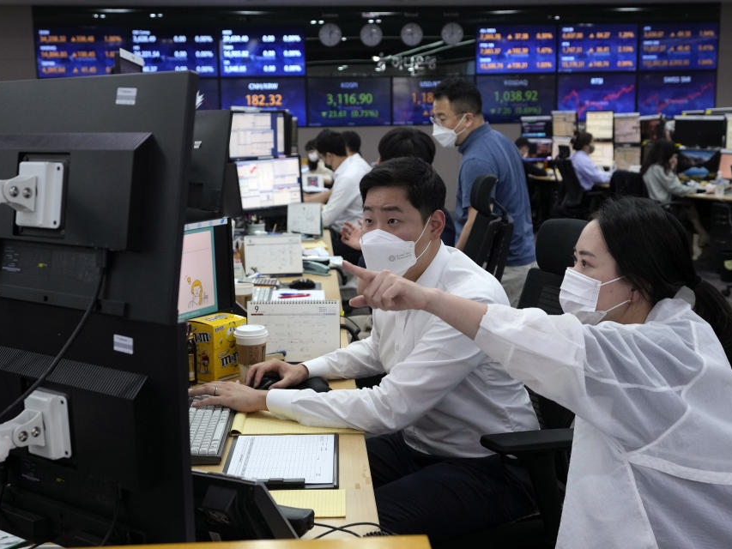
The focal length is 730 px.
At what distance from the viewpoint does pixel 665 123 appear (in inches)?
341

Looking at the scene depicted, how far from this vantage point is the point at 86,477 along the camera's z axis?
909 mm

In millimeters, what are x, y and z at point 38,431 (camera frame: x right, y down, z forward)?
(-396, 189, 877)

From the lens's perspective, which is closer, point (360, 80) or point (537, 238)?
point (537, 238)

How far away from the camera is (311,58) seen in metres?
9.81

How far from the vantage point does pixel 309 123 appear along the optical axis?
979cm

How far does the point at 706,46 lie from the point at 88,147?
1092cm

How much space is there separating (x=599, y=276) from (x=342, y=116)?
8.80 meters

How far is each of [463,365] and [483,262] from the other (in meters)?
1.17

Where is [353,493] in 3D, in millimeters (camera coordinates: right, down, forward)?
(-22, 394, 1317)

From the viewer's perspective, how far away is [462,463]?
1728 mm

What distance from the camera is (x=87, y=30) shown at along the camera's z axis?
30.2 feet

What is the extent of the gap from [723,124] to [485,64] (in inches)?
130

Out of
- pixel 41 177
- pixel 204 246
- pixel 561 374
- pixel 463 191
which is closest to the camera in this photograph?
pixel 41 177

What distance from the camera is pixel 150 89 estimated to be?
833mm

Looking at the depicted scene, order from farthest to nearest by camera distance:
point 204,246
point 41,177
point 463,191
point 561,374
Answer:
1. point 463,191
2. point 204,246
3. point 561,374
4. point 41,177

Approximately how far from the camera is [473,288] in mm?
1778

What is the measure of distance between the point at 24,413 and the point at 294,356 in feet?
4.07

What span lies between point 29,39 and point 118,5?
126cm

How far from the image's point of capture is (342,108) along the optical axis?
9.87 metres

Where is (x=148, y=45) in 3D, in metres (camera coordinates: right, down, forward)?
(-2.79, -2.95, 9.36)

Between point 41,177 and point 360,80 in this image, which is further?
point 360,80

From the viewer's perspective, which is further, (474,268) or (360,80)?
(360,80)
